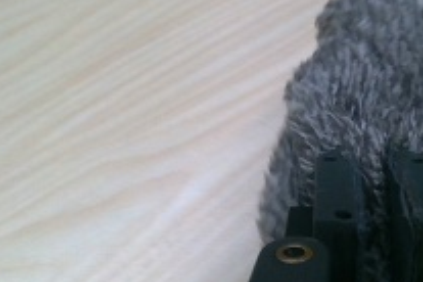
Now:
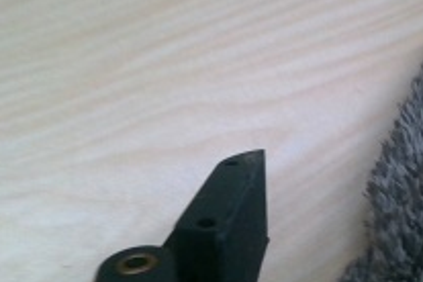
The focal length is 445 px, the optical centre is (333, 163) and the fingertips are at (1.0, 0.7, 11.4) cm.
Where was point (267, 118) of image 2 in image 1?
[171, 164]
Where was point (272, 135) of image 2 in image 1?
[177, 179]
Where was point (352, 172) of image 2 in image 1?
[252, 199]
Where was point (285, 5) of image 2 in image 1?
[187, 55]
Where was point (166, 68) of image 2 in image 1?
[79, 136]
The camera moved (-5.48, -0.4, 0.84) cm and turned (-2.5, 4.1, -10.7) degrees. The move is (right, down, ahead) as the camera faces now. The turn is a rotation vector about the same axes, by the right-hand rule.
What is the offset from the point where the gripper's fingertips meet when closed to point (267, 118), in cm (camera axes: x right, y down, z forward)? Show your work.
In image 1: (171, 164)
Lens distortion: small
With the camera's turn undone = (171, 164) rotated by (2.5, -4.1, 10.7) degrees = (138, 110)
Parallax in x = 138 − 267 = -129 px
Pixels from centre = 138 − 333 = -195 px
Depth = (focal length × move right − pixels from centre × move ahead) / parallax = (445 × (-5.48) − (-195) × 0.84) / (-129) = (-2438.6 − (-163.8)) / (-129) = -2274.8 / (-129) = 17.6 cm
Right of the camera = (x − centre x) × depth / focal length = (267 − 333) × 17.6 / 445 = -2.6 cm
Down from the camera = (y − centre y) × depth / focal length = (118 − 163) × 17.6 / 445 = -1.8 cm
From the fingertips = (right, down, depth) − fingertips = (-2.6, -1.8, 17.6) − (1.0, 0.7, 11.4) = (-3.6, -2.5, 6.2) cm
Between the fingers? no
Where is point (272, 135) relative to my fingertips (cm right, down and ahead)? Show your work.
In image 1: (177, 179)
Lens distortion: small
With the camera's turn undone = (177, 179) rotated by (2.5, -4.1, 10.7) degrees = (142, 127)
Parallax in x = 142 − 272 = -130 px
Pixels from centre = 142 − 333 = -191 px
Depth = (focal length × move right − pixels from centre × move ahead) / parallax = (445 × (-5.48) − (-191) × 0.84) / (-130) = (-2438.6 − (-160.44)) / (-130) = -2278.16 / (-130) = 17.5 cm
Right of the camera = (x − centre x) × depth / focal length = (272 − 333) × 17.5 / 445 = -2.4 cm
Down from the camera = (y − centre y) × depth / focal length = (135 − 163) × 17.5 / 445 = -1.1 cm
From the fingertips = (right, down, depth) − fingertips = (-2.4, -1.1, 17.5) − (1.0, 0.7, 11.4) = (-3.4, -1.8, 6.1) cm
Between the fingers? no
